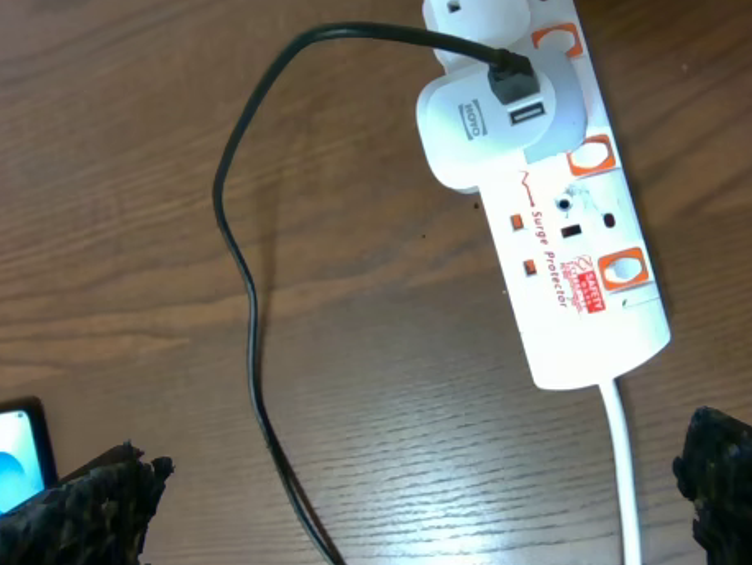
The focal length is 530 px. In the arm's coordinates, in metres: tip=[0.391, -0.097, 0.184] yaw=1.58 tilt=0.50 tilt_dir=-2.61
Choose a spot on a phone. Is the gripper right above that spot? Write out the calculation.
Phone: at (2, 436)
Spot straight below the gripper: (490, 344)
Error right in the image ≈ -0.338 m
Error up in the image ≈ -0.080 m
Image right, in the arm's axes = (cos(yaw), sin(yaw)) = (cos(1.58), sin(1.58)) = (-0.009, 1.000)
Image up, in the arm's axes = (-sin(yaw), cos(yaw)) = (-1.000, -0.009)
Move = error right × image right + error up × image up = -0.338 × (-0.009, 1.000) + (-0.080) × (-1.000, -0.009) = (0.083, -0.337) m
Goal = tip + move = (0.391, -0.097) + (0.083, -0.337) = (0.474, -0.434) m
Distance to move = √(0.083² + (-0.337)²) = 0.347 m
Lined up (within 0.02 m)? 0.347 ≥ 0.02, so no
